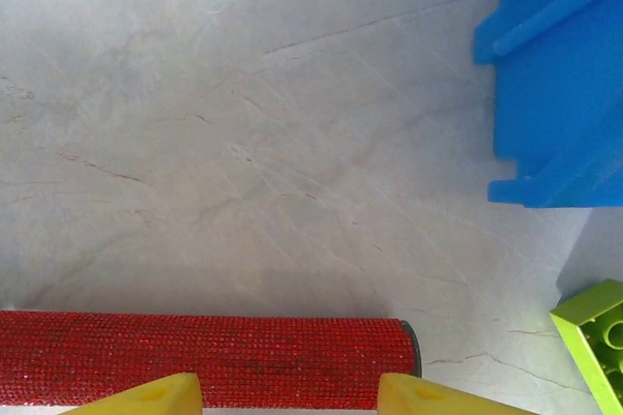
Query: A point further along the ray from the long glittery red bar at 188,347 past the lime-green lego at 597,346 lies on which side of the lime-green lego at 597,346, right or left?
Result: right
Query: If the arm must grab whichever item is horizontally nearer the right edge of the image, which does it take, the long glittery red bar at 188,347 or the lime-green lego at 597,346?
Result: the lime-green lego
